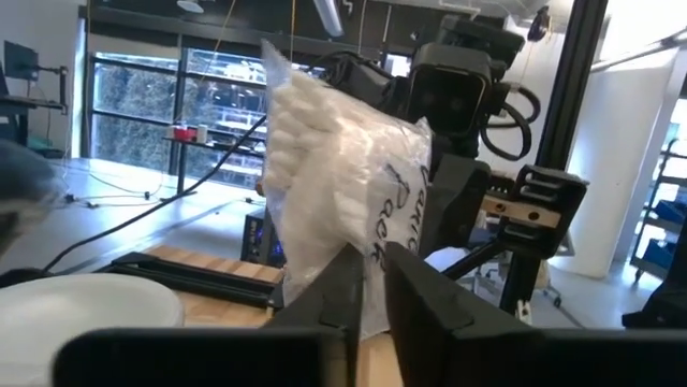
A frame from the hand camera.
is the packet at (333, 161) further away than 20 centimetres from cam No.
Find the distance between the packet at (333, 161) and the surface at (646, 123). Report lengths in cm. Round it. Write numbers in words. Four hundred sixty-two centimetres.
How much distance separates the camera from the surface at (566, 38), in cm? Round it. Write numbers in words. Fifty-four centimetres.
